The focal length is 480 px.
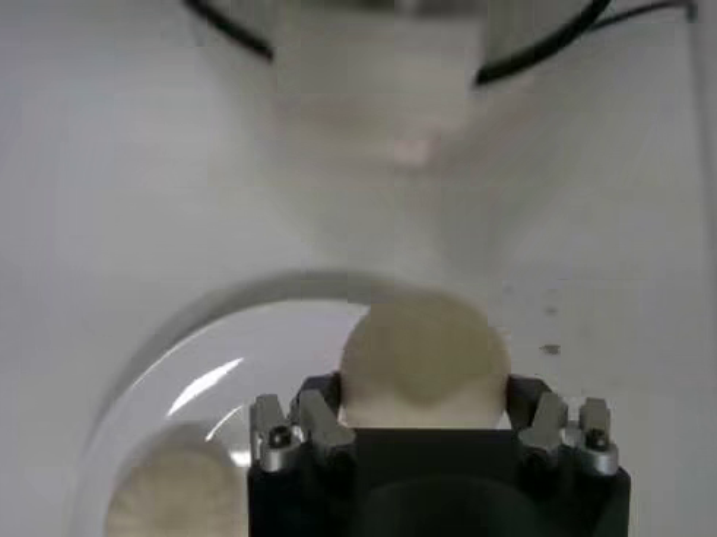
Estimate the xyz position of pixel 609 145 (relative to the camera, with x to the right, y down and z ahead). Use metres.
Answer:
(0.232, -0.114, 0.421)

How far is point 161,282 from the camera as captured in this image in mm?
390

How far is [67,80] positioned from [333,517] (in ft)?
1.398

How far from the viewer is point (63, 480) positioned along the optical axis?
36.9cm

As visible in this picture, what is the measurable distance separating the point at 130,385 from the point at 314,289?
150mm

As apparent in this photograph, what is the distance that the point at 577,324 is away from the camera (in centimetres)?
39.7

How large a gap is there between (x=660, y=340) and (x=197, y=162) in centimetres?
42.5

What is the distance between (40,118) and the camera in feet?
1.330

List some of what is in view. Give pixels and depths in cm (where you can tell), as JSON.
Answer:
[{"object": "bun", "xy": [424, 359]}, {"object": "plate", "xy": [206, 385], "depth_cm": 37.0}]

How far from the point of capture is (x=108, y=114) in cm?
40.7

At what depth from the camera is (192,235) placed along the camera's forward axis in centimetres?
39.6

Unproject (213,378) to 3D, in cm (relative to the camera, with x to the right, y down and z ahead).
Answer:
(-10.8, 8.3, 37.0)

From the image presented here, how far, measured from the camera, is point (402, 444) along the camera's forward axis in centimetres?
15.4

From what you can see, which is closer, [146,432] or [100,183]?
[146,432]

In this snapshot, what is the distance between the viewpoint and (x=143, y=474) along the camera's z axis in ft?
1.194

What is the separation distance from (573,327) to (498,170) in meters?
0.152
